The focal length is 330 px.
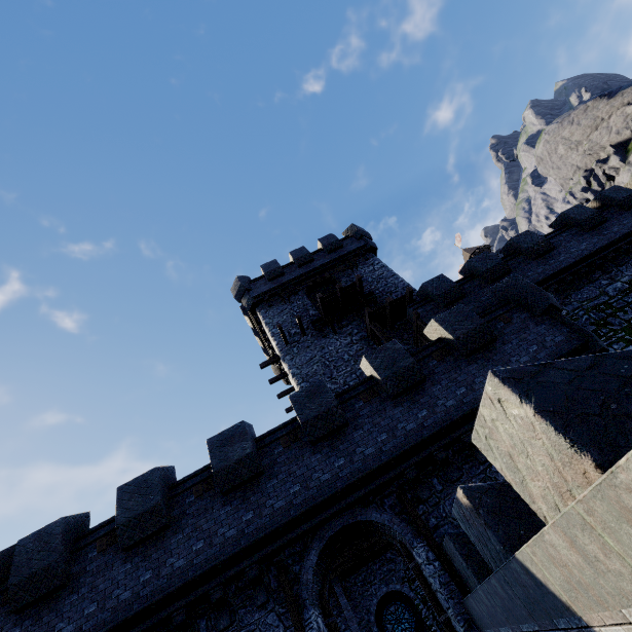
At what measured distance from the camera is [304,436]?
10646 mm

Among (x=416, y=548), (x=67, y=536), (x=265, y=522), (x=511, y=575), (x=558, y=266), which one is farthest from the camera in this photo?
(x=558, y=266)

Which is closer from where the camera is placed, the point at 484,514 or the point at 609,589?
the point at 609,589

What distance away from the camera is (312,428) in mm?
10352

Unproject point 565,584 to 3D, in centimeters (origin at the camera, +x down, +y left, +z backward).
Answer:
(214, -199, -259)

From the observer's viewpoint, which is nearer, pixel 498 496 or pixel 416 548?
pixel 498 496

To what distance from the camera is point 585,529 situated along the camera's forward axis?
2.05 meters

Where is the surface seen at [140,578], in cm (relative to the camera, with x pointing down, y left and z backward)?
(709, 475, -883)

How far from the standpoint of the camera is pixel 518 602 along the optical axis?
381 centimetres

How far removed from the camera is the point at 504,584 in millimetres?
3979

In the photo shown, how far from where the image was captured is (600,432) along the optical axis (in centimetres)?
225

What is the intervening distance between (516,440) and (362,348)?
16.2m

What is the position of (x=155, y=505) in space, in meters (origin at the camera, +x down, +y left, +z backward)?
(5.56, 4.71, -9.63)

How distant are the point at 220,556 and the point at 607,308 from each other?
18704 millimetres

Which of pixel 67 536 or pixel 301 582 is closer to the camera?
pixel 301 582

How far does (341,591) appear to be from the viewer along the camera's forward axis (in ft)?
65.2

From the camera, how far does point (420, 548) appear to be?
823 centimetres

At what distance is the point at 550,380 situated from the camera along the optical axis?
2.57 meters

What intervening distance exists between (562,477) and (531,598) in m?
1.97

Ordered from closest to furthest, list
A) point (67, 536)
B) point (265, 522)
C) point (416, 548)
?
point (416, 548), point (265, 522), point (67, 536)

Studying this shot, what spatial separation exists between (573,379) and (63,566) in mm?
13048

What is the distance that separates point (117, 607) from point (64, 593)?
1.84 metres

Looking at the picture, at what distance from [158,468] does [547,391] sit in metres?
11.3
